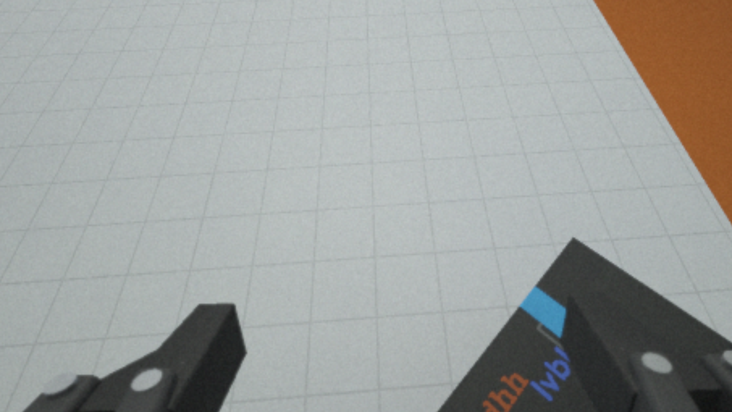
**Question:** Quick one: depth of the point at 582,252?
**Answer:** About 5.2 inches from the camera.

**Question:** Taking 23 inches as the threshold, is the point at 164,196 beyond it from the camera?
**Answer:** no

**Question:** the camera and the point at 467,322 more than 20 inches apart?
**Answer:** no

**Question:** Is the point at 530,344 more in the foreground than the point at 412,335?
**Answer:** yes

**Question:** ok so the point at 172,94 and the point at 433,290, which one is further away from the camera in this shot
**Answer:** The point at 172,94 lies farther out.

